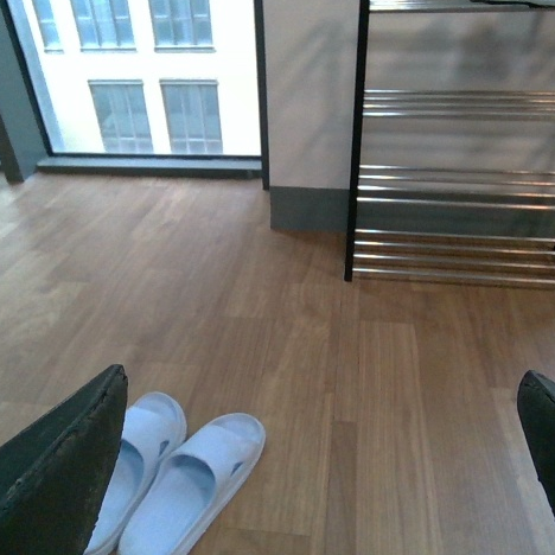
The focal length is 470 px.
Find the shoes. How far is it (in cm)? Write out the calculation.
Location: (190, 485)
Endpoints: (161, 465), (220, 512)
Span in the image = √((220 - 161)² + (512 - 465)²) = 75 px
True span ≈ 10.5 cm
Depth = focal length × true span / span in the image = 470 × 10.5 / 75 = 65.8 cm
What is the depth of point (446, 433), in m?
0.701
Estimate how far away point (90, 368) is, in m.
0.856
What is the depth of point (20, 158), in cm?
165.8
